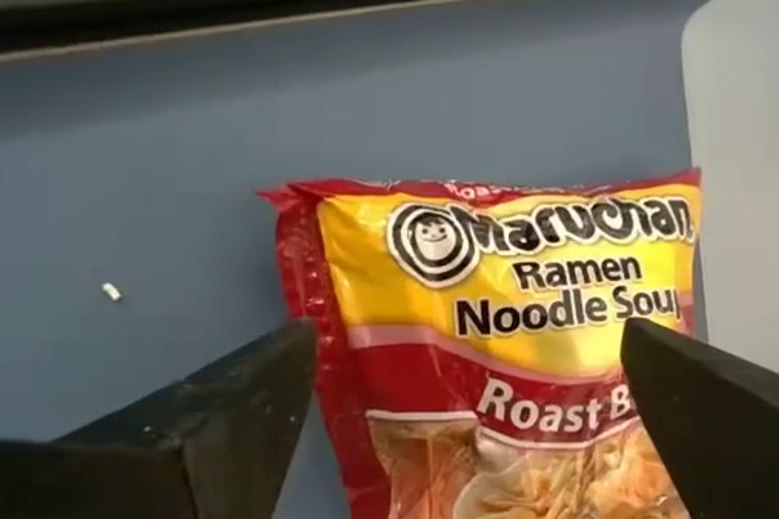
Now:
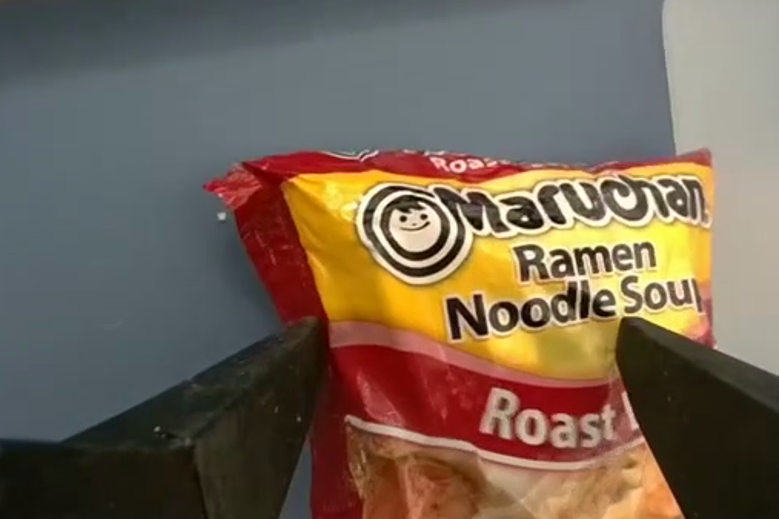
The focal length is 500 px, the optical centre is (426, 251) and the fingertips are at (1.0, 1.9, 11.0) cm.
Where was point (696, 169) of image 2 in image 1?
[684, 190]
